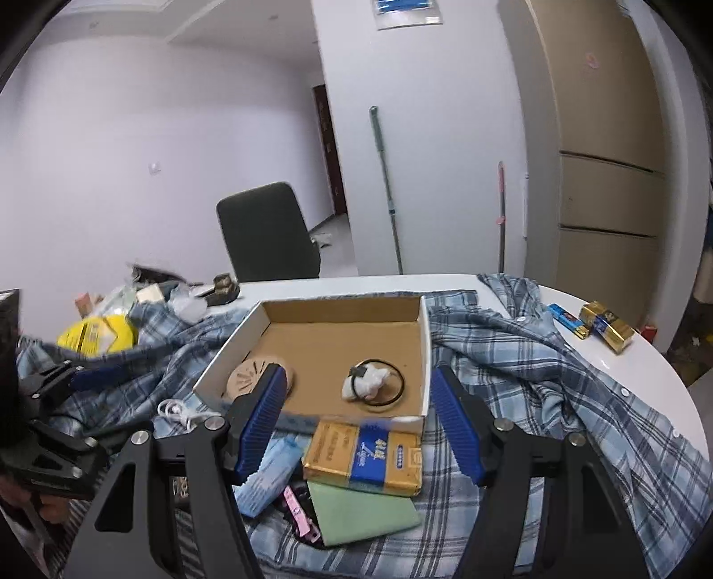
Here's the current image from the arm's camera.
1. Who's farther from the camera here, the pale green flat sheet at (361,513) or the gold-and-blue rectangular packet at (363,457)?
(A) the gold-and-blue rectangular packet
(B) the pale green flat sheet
(A)
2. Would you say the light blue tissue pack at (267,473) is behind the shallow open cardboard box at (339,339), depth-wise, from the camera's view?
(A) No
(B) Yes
(A)
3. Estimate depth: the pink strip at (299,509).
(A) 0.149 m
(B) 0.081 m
(A)
